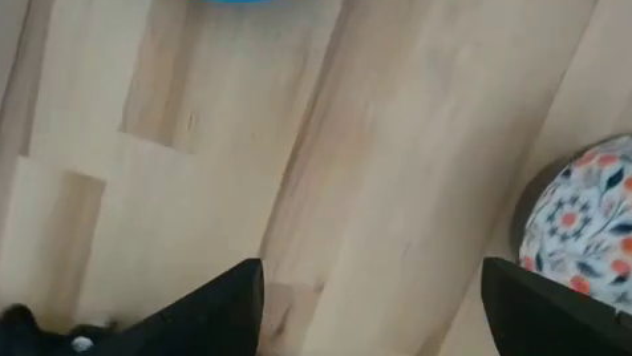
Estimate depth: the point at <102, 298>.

approx. 25.7 centimeters

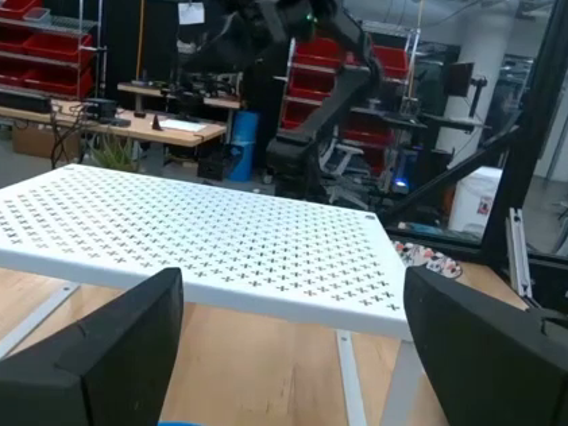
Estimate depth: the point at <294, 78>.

approx. 331.5 centimeters

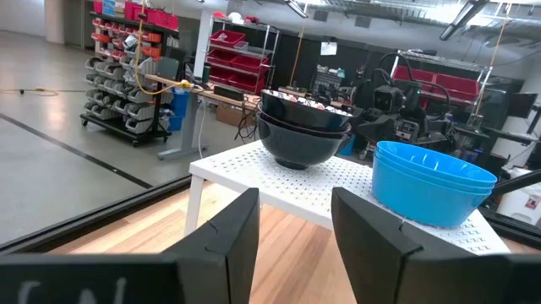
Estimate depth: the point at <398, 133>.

approx. 54.0 centimeters

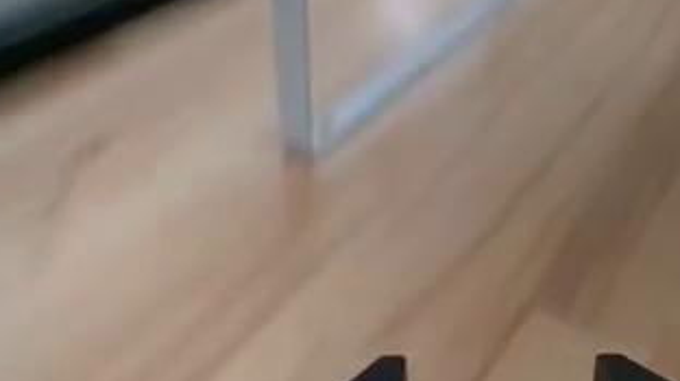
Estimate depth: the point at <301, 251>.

approx. 24.8 centimeters

